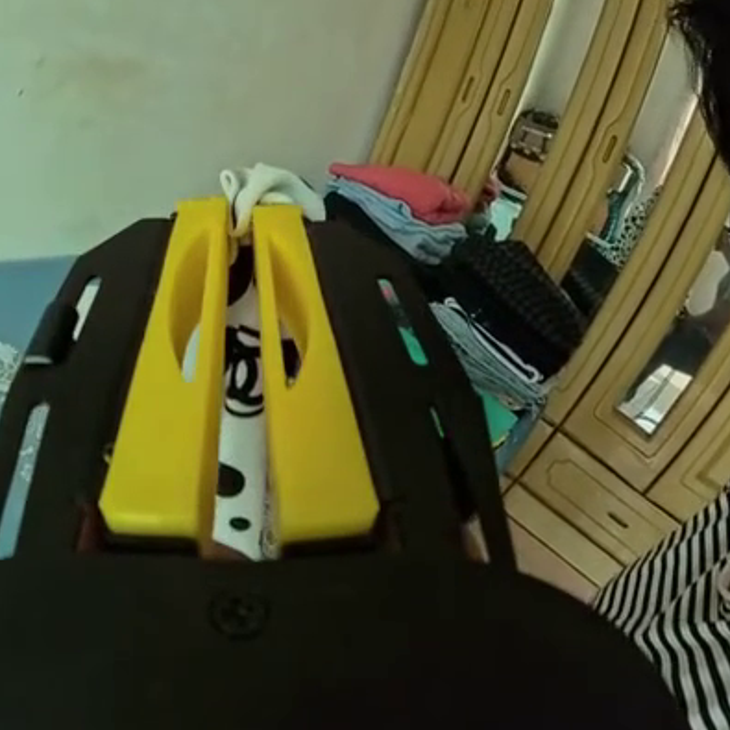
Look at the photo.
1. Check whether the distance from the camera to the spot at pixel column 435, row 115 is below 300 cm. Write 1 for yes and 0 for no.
1
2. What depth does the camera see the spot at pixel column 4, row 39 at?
The camera is separated from the spot at pixel column 4, row 39 by 93 cm.
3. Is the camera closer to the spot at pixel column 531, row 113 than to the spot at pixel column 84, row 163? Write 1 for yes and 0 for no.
0
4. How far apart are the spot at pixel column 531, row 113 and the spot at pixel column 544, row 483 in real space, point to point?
As the crow flies, the spot at pixel column 531, row 113 to the spot at pixel column 544, row 483 is 168 cm.
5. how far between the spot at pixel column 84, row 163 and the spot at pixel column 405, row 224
The distance of the spot at pixel column 84, row 163 from the spot at pixel column 405, row 224 is about 116 cm.
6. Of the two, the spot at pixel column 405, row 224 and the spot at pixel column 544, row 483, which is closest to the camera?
Between the spot at pixel column 405, row 224 and the spot at pixel column 544, row 483, the one closer to the camera is the spot at pixel column 405, row 224.
